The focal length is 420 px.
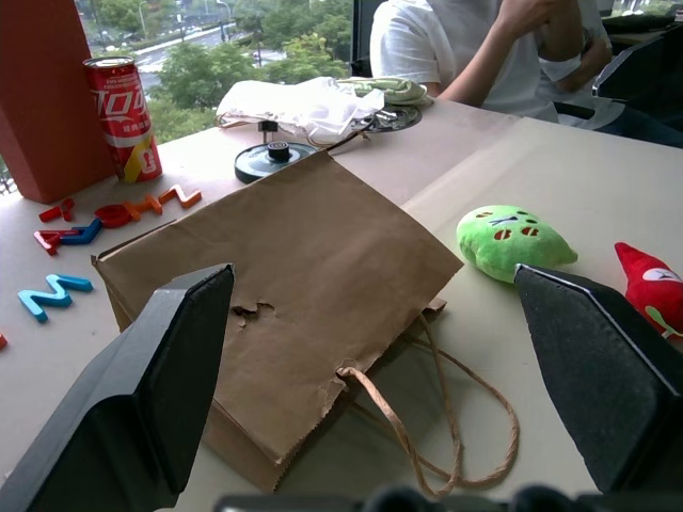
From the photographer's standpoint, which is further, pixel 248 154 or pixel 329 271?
pixel 248 154

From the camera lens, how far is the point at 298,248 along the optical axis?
0.287 metres

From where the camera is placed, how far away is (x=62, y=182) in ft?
1.604

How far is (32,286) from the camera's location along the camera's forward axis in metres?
0.362

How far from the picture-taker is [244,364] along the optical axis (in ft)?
0.735

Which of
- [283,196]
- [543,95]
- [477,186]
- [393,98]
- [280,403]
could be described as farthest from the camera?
[543,95]

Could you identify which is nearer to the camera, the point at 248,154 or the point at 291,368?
the point at 291,368

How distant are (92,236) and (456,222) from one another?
15.06 inches

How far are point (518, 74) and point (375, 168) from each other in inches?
23.30

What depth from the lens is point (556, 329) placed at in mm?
88

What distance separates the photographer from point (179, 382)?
0.071 m

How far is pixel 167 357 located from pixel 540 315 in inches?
3.06

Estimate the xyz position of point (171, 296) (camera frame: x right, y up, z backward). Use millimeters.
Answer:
(-32, -7, -79)

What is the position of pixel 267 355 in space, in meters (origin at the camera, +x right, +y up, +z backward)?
(-0.041, -0.053, -0.231)

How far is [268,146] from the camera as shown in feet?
1.864

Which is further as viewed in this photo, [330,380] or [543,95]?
[543,95]

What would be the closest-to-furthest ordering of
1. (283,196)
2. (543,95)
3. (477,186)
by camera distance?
(283,196)
(477,186)
(543,95)

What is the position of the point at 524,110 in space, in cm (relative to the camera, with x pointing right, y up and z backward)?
(42.4, 34.6, -97.4)

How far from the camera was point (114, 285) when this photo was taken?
0.228 metres

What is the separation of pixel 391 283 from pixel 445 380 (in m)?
0.075

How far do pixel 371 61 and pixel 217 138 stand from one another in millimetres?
508

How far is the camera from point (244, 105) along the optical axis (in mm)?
704

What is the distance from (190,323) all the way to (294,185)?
0.843 feet
